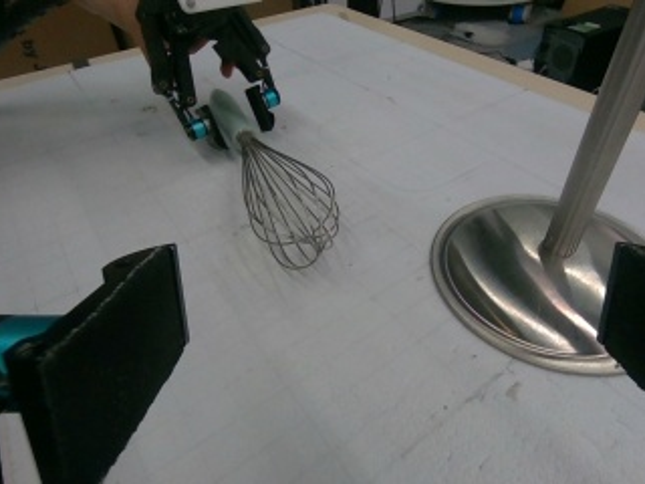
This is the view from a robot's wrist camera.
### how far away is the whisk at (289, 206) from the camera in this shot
Close to 32.7 centimetres.

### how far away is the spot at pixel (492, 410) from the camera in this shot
Close to 20.0 centimetres.

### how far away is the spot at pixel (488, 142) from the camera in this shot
Close to 37.7 centimetres.

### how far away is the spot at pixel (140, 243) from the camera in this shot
Close to 30.8 centimetres.

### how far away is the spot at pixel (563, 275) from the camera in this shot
Close to 24.5 centimetres.

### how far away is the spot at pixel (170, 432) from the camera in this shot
Close to 20.6 centimetres.

